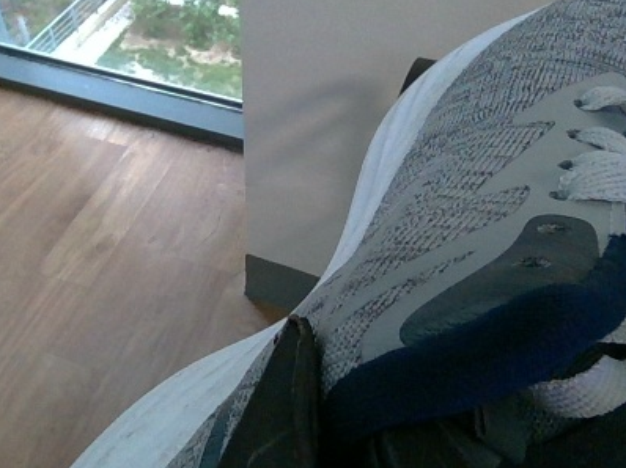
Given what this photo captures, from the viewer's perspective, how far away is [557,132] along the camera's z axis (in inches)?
4.87

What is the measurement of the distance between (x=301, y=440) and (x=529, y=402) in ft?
0.131

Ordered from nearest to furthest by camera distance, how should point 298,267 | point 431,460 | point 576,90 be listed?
point 431,460, point 576,90, point 298,267

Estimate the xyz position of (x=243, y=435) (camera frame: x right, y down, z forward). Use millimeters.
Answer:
(-8, 23, 72)

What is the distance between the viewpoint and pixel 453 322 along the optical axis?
8.1 cm

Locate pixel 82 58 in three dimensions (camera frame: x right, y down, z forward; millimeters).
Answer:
(-559, -426, 1462)

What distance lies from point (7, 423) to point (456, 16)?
0.833 meters

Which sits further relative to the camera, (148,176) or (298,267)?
(148,176)

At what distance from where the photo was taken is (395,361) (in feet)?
0.256

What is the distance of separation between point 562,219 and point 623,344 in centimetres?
2.5

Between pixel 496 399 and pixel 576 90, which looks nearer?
pixel 496 399

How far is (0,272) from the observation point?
1.085 metres

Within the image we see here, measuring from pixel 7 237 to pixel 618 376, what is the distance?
1205 millimetres

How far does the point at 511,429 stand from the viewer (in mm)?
89

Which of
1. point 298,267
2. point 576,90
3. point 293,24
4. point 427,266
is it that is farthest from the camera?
point 298,267

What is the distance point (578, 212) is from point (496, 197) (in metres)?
0.013

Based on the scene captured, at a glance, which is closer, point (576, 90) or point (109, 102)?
point (576, 90)

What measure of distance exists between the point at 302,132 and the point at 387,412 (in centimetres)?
67.6

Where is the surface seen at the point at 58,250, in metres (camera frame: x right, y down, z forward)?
(-0.467, 0.031, 1.123)

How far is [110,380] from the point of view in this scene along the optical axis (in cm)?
96.7

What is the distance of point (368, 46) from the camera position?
2.032 ft

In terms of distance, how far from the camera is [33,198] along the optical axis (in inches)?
47.18

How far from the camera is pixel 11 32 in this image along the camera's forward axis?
1488 millimetres
